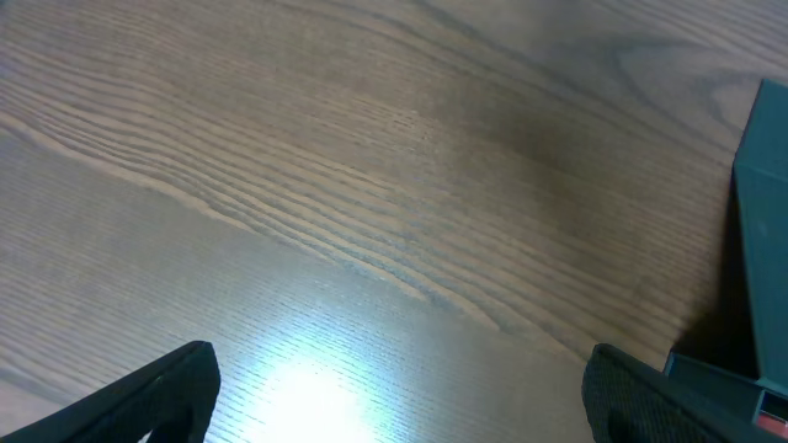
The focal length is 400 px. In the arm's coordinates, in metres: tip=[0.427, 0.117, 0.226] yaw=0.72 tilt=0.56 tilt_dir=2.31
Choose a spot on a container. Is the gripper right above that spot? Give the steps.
Container: at (763, 222)
Going straight down, the gripper lands at: (398, 292)
Offset right in the image ≈ 0.277 m
Offset up in the image ≈ 0.056 m
Image right, in the arm's axes = (cos(yaw), sin(yaw)) = (cos(0.72), sin(0.72)) = (0.752, 0.659)
Image up, in the arm's axes = (-sin(yaw), cos(yaw)) = (-0.659, 0.752)
Move = offset right × image right + offset up × image up = 0.277 × (0.752, 0.659) + 0.056 × (-0.659, 0.752) = (0.171, 0.225) m
Goal = tip + move = (0.427, 0.117) + (0.171, 0.225) = (0.598, 0.342) m
Length of the move = √(0.171² + 0.225²) = 0.283 m
Lined up (within 0.02 m)? 0.283 ≥ 0.02, so no
